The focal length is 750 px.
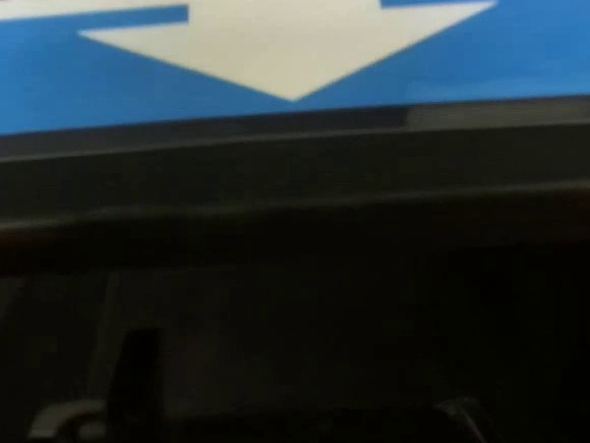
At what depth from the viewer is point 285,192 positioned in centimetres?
15.2

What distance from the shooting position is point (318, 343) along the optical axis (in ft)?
1.80

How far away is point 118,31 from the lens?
0.582 feet

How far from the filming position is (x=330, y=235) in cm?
15.7

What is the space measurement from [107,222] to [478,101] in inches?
3.26

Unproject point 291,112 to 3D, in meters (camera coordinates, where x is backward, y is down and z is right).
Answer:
(-0.163, -0.023, -0.001)

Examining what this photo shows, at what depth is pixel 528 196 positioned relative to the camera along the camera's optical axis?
0.15 meters

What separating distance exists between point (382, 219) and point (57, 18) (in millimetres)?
94

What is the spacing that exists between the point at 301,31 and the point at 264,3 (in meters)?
0.01

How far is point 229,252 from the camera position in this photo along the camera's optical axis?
0.16m

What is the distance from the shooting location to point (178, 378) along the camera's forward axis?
0.53 m

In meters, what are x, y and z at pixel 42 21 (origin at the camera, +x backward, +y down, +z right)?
(-0.179, -0.049, -0.062)

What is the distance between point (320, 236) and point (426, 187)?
0.02 metres

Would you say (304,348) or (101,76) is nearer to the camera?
(101,76)

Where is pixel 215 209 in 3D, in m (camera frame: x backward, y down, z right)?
(-0.151, -0.002, -0.016)

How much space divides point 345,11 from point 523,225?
65 mm

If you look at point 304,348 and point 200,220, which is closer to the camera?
point 200,220

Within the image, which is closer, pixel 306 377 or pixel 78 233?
pixel 78 233

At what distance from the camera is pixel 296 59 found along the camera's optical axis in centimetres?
17.2

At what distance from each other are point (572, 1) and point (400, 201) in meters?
0.07

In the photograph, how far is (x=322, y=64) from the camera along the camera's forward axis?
170 millimetres
